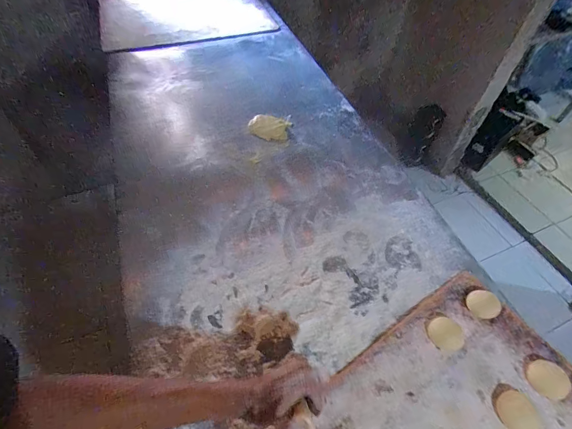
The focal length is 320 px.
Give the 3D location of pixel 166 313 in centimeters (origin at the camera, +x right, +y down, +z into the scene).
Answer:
(-19.9, 16.5, 54.2)

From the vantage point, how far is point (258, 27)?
48.20 inches

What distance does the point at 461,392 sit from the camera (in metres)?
0.481

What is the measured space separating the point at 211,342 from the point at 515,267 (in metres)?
1.798

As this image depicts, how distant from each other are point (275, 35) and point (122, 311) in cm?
107.4

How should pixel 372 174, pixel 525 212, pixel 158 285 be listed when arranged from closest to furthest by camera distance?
pixel 158 285 → pixel 372 174 → pixel 525 212

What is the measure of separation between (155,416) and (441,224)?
1.972ft

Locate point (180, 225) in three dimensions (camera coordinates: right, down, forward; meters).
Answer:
(-0.213, 0.022, 0.658)

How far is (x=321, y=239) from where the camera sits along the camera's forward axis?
64.4 centimetres

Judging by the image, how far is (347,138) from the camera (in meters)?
0.832

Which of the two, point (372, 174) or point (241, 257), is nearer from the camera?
point (241, 257)

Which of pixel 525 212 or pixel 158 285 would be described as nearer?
pixel 158 285

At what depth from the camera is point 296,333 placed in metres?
0.525

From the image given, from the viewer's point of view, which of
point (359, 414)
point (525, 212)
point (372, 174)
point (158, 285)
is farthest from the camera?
point (525, 212)

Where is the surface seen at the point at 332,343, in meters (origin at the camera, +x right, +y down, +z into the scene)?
(0.074, 0.205, 0.518)

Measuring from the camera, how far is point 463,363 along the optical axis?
0.504 metres

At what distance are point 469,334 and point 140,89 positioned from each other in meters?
1.032

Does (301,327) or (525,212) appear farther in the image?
(525,212)

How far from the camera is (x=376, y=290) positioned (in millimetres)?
585

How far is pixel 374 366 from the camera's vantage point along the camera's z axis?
0.496 meters

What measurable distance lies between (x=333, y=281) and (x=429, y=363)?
0.633 ft

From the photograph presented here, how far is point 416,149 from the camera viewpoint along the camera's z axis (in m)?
1.931

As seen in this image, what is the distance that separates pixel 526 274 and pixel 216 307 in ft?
5.882
